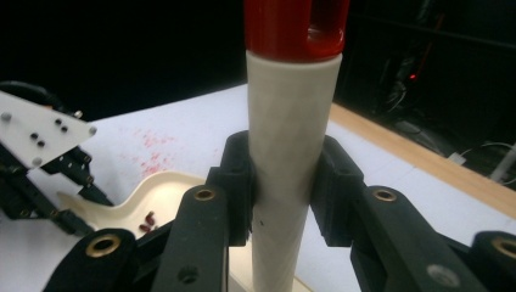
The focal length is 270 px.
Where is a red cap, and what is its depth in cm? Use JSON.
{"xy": [295, 27], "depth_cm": 5.6}
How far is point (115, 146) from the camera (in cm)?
40.9
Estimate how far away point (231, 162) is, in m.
0.08
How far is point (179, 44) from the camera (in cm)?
104.1
